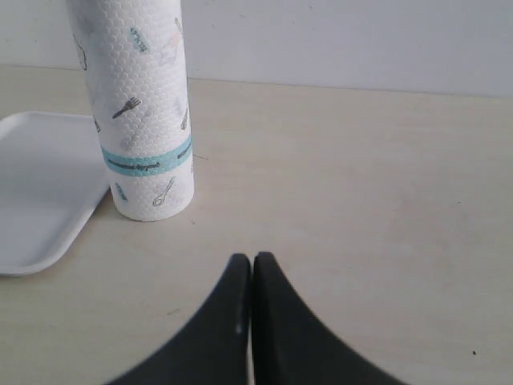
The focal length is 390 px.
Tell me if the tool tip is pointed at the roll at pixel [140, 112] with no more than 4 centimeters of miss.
no
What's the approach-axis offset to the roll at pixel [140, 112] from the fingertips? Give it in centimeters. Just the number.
21.4
